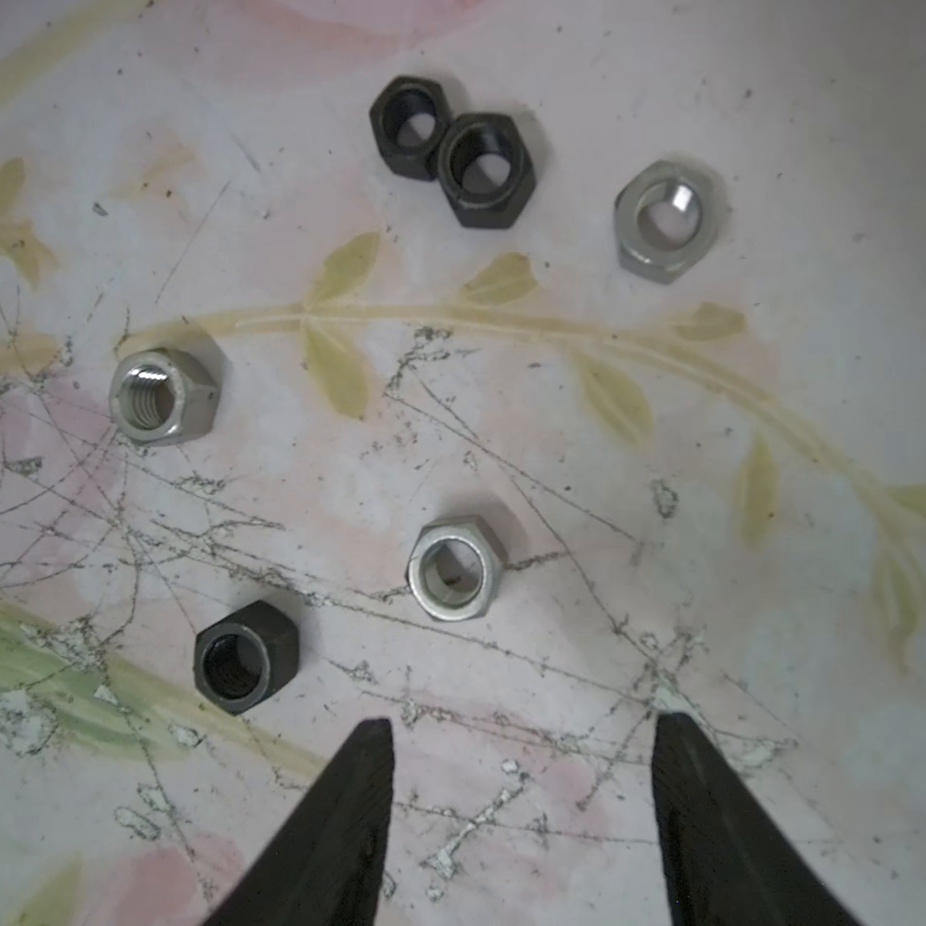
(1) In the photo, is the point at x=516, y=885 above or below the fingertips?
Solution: Below
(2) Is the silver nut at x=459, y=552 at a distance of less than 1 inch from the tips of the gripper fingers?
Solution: No
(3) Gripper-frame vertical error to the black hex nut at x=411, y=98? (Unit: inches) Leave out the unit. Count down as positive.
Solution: -4.0
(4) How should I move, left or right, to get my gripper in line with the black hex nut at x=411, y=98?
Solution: left
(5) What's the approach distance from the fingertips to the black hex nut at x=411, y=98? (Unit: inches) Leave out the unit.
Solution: 4.2
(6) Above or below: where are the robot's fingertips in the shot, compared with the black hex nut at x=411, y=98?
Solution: Below
